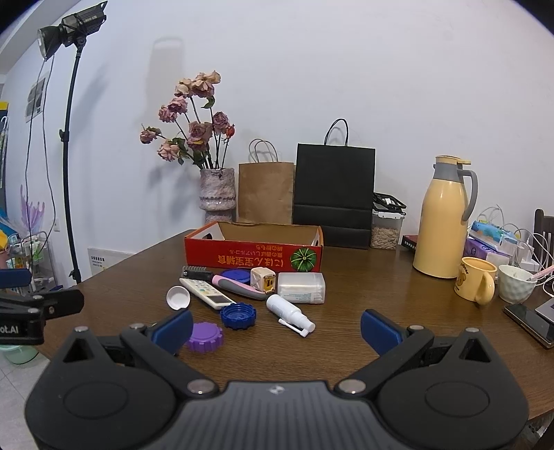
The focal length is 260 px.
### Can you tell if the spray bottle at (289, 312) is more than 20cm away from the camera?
Yes

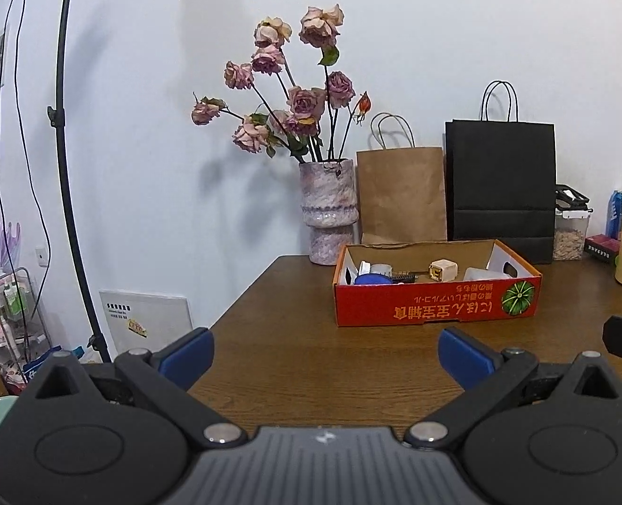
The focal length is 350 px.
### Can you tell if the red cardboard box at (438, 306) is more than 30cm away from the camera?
Yes

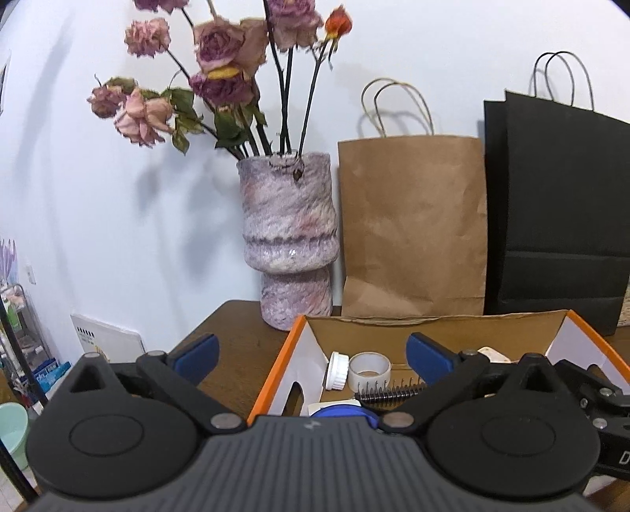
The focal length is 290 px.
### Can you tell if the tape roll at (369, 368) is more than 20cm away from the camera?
Yes

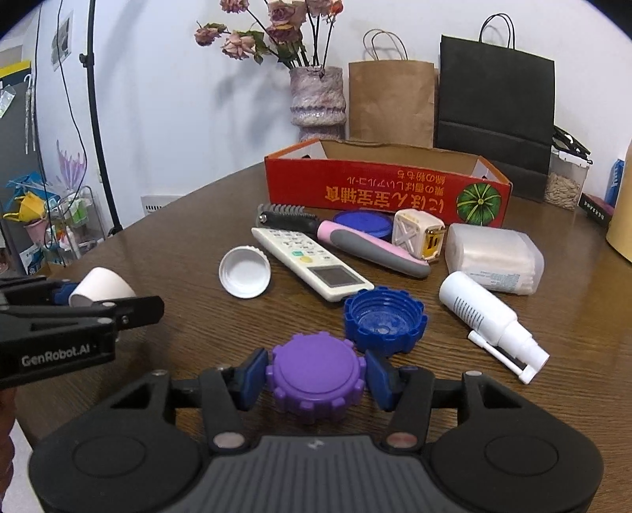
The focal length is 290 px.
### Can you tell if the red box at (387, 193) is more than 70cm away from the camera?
No

